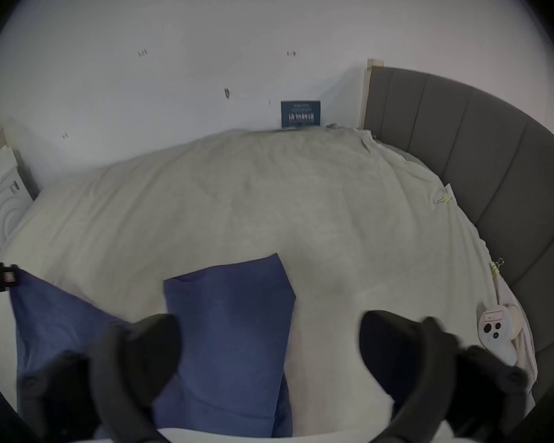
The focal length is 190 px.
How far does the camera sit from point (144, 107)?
61.8cm

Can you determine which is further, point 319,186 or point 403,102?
point 403,102

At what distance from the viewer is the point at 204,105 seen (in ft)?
2.242

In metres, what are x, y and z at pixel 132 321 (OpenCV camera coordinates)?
(-0.211, 0.145, 0.200)

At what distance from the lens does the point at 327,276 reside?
0.249 m

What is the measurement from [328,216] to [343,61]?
2.516 feet

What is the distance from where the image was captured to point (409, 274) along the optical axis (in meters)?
0.235

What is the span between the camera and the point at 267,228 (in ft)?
1.047

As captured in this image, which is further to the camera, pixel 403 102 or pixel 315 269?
pixel 403 102

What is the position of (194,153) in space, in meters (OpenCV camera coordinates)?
(-0.285, -0.239, 0.600)

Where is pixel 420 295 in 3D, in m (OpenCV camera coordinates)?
(0.205, 0.104, 0.210)

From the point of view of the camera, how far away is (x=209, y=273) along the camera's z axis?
251 mm

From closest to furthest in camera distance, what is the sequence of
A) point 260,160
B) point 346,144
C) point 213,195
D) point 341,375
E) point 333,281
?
point 341,375
point 333,281
point 213,195
point 260,160
point 346,144

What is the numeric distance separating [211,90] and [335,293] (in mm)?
838

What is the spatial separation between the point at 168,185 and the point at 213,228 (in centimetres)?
24.2

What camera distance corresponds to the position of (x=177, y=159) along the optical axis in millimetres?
576

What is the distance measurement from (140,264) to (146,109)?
760mm

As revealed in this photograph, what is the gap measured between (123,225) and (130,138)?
0.649 metres

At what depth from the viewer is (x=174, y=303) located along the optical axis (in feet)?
0.709

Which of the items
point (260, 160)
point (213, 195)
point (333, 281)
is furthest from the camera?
point (260, 160)

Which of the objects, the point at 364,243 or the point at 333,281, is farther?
the point at 364,243

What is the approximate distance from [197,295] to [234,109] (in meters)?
0.765

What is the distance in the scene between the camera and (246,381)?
15.1 cm
